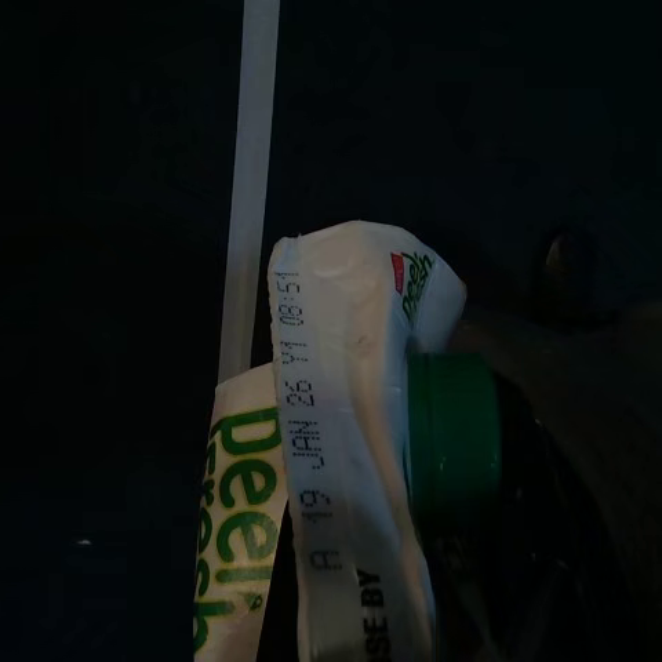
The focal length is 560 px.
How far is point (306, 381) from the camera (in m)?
0.071
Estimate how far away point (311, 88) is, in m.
0.542
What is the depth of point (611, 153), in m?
0.632
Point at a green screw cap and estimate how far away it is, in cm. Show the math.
Pixel: (451, 389)
Opposite edges: (453, 355), (453, 526)
Apparent size = 526 - 355 = 171 px
Actual size ≈ 2.5 cm
Depth = focal length · actual size / apparent size = 560 · 2.5 / 171 = 8.2 cm
